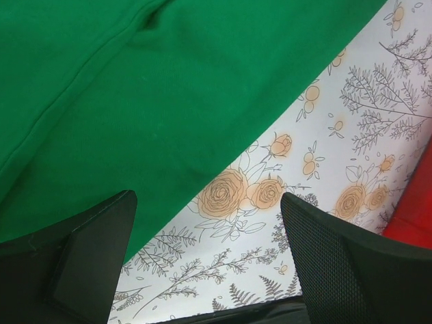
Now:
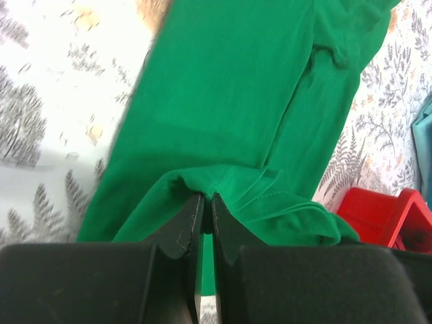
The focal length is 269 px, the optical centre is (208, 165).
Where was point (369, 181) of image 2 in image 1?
out of view
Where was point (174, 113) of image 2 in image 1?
out of view
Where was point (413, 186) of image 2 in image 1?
out of view
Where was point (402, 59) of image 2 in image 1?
out of view
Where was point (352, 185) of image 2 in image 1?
out of view
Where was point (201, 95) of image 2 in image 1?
out of view
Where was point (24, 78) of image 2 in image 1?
out of view
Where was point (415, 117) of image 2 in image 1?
out of view
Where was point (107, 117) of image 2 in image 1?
out of view
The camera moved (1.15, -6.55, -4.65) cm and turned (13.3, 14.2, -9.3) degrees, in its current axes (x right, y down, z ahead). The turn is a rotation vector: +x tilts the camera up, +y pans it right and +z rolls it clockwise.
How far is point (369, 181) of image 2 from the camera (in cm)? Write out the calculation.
Match in image 1: out of view, so can't triangulate
Estimated depth ≈ 41.2 cm
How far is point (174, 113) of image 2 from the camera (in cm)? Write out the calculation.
Match in image 1: out of view, so can't triangulate
Estimated depth ≈ 19.3 cm
